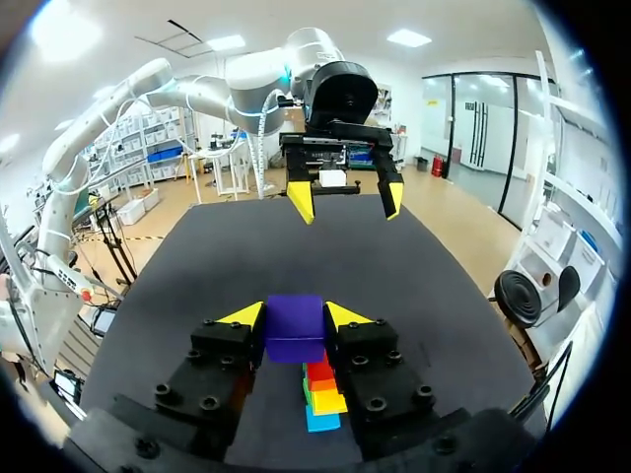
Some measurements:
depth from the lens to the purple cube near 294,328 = 9.0cm
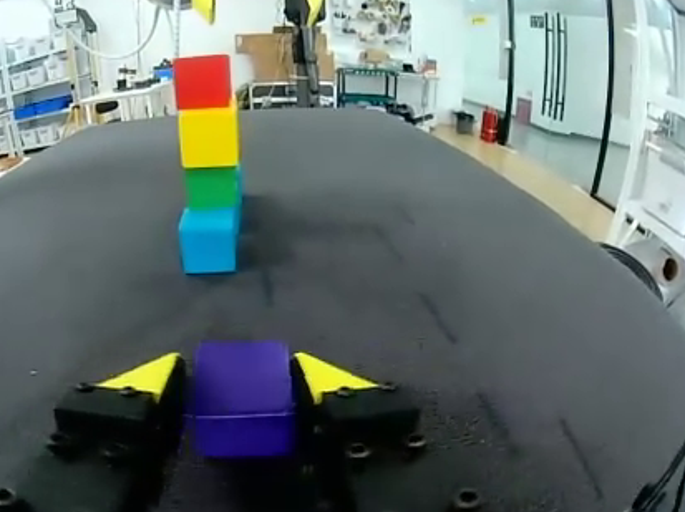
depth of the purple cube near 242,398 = 8.9cm
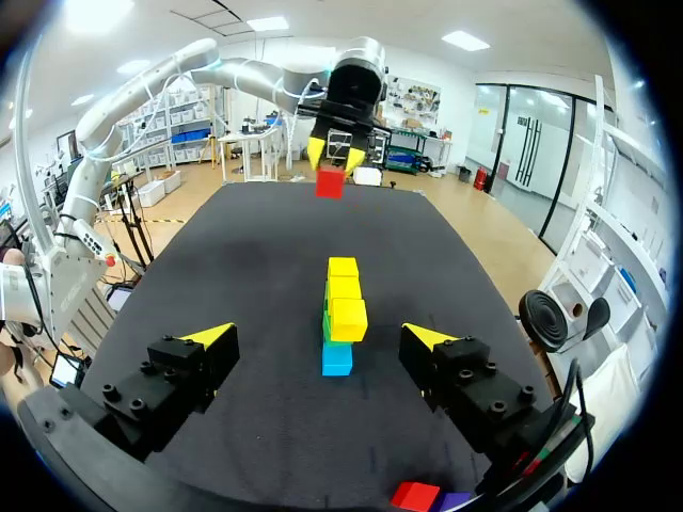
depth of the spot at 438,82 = 325.5cm
